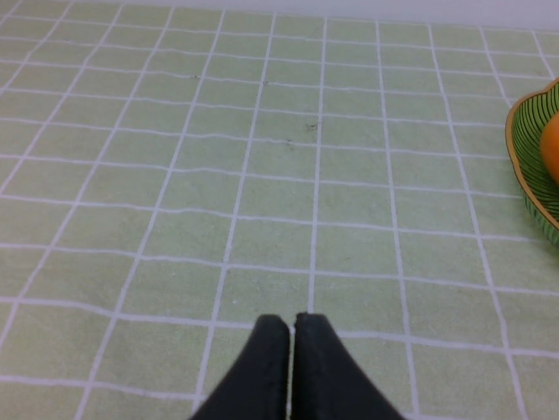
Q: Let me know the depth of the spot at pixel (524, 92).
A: 458 millimeters.
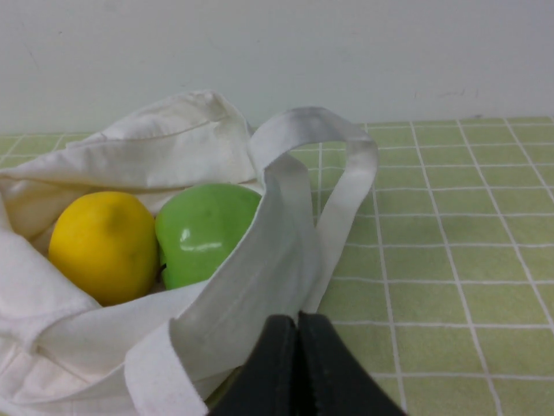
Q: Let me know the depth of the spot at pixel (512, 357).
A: 307 millimeters.
